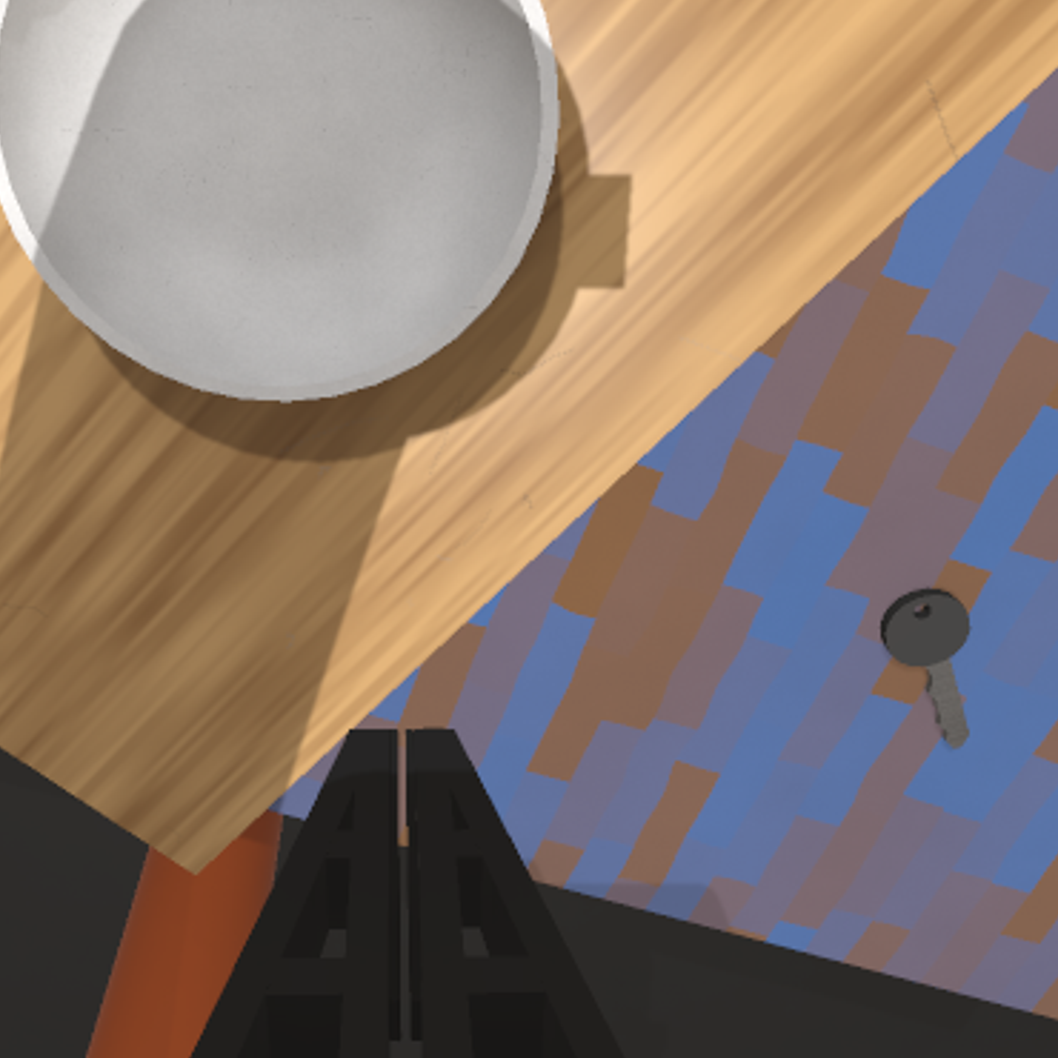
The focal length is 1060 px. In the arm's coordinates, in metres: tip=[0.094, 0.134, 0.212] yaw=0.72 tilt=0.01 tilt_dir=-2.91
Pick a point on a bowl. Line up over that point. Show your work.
Bowl: at (267, 95)
Where the gripper would land: (400, 374)
Error right in the picture ~ -0.024 m
Error up in the picture ~ 0.057 m
Picture right, in the arm's axes = (cos(yaw), sin(yaw)) = (cos(0.72), sin(0.72)) = (0.752, 0.659)
Picture up, in the arm's axes = (-sin(yaw), cos(yaw)) = (-0.659, 0.752)
Move = error right * picture right + error up * picture up = -0.024 * (0.752, 0.659) + 0.057 * (-0.659, 0.752) = (-0.056, 0.027) m
Goal = tip + move = (0.094, 0.134) + (-0.056, 0.027) = (0.038, 0.161) m
Length of the move = sqrt((-0.056)**2 + 0.027**2) = 0.062 m
Lined up to begin with (within 0.02 m)? 0.062 >= 0.02, so no
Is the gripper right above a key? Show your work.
Key: at (930, 650)
Where the gripper would land: (400, 374)
Error right in the picture ~ 0.124 m
Error up in the picture ~ -0.069 m
Picture right, in the arm's axes = (cos(yaw), sin(yaw)) = (cos(0.72), sin(0.72)) = (0.752, 0.659)
Picture up, in the arm's axes = (-sin(yaw), cos(yaw)) = (-0.659, 0.752)
Move = error right * picture right + error up * picture up = 0.124 * (0.752, 0.659) + (-0.069) * (-0.659, 0.752) = (0.139, 0.030) m
Goal = tip + move = (0.094, 0.134) + (0.139, 0.030) = (0.233, 0.164) m
Length of the move = sqrt(0.139**2 + 0.030**2) = 0.142 m
Lined up (within 0.02 m)? 0.142 >= 0.02, so no
